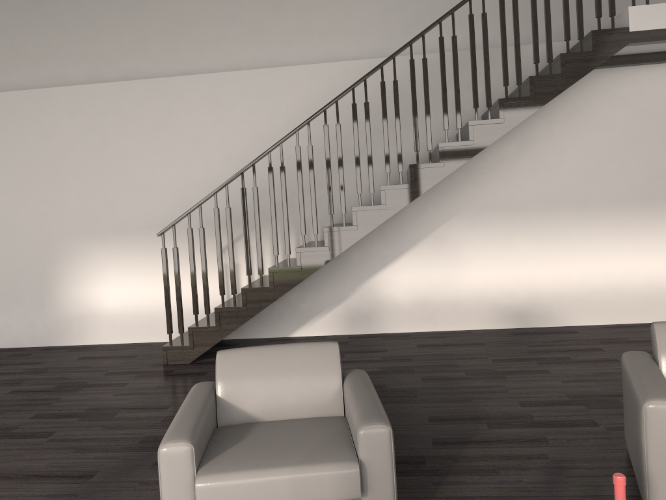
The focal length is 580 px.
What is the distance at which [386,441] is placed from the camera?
7.61ft

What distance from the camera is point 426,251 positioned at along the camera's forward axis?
628cm

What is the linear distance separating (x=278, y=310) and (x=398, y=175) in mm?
2015

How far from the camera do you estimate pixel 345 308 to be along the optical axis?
639cm

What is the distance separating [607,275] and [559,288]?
52cm

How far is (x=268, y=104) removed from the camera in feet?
21.0

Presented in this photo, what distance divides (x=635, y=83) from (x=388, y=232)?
298 centimetres

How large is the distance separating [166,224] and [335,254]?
7.44 ft

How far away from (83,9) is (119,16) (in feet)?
1.68

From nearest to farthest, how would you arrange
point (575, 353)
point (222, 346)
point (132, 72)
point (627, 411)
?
point (627, 411), point (575, 353), point (222, 346), point (132, 72)

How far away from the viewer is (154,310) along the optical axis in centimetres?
662

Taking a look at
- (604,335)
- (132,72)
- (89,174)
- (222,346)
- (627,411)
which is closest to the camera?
(627,411)

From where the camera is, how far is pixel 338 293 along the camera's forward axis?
640 centimetres

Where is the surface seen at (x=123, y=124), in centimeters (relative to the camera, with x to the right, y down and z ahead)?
(-238, -118, 657)

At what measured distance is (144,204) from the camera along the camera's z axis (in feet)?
21.6

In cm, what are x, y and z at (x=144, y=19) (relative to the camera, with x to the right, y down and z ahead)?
(-247, -271, 753)

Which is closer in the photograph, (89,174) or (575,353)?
(575,353)

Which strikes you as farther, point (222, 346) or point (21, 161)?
point (21, 161)

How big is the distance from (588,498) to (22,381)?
15.8 ft

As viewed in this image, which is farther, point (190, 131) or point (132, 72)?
point (132, 72)

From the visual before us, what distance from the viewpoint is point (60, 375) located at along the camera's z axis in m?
5.45

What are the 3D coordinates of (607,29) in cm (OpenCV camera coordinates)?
(240, -173, 504)

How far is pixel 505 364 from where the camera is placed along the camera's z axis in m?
4.88
